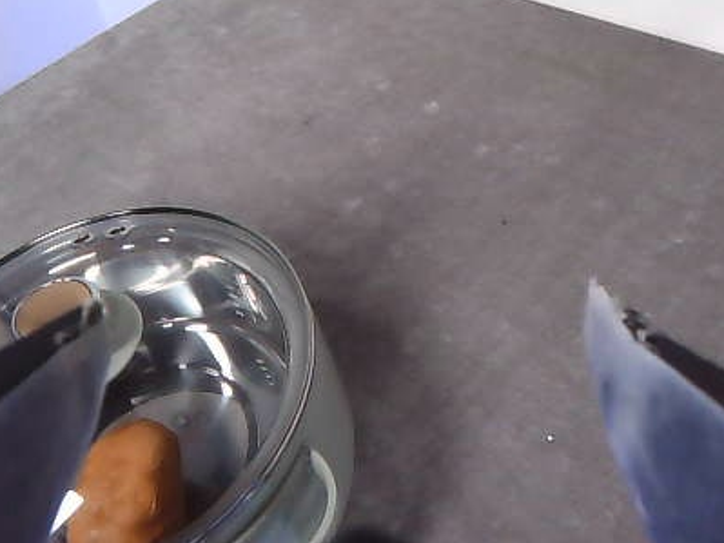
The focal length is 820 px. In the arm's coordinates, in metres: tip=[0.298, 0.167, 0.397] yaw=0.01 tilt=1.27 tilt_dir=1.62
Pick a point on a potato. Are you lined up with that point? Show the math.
Potato: at (124, 491)
Spot straight below the gripper: below the image
Gap right in the image ~ -0.143 m
Gap up in the image ~ 0.135 m
Image right, in the arm's axes = (cos(yaw), sin(yaw)) = (cos(0.01), sin(0.01)) = (1.000, 0.010)
Image up, in the arm's axes = (-sin(yaw), cos(yaw)) = (-0.010, 1.000)
Move = gap right * image right + gap up * image up = -0.143 * (1.000, 0.010) + 0.135 * (-0.010, 1.000) = (-0.144, 0.134) m
Goal = tip + move = (0.298, 0.167) + (-0.144, 0.134) = (0.154, 0.301) m
Distance to move = sqrt((-0.144)**2 + 0.134**2) = 0.197 m
Lined up (within 0.02 m)? 0.197 >= 0.02, so no
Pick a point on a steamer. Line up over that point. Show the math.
Steamer: at (285, 460)
Spot straight below the gripper: below the image
Gap right in the image ~ -0.055 m
Gap up in the image ~ 0.131 m
Image right, in the arm's axes = (cos(yaw), sin(yaw)) = (cos(0.01), sin(0.01)) = (1.000, 0.010)
Image up, in the arm's axes = (-sin(yaw), cos(yaw)) = (-0.010, 1.000)
Move = gap right * image right + gap up * image up = -0.055 * (1.000, 0.010) + 0.131 * (-0.010, 1.000) = (-0.056, 0.130) m
Goal = tip + move = (0.298, 0.167) + (-0.056, 0.130) = (0.242, 0.297) m
Distance to move = sqrt((-0.056)**2 + 0.130**2) = 0.142 m
Already lined up (within 0.02 m)? 0.142 >= 0.02, so no
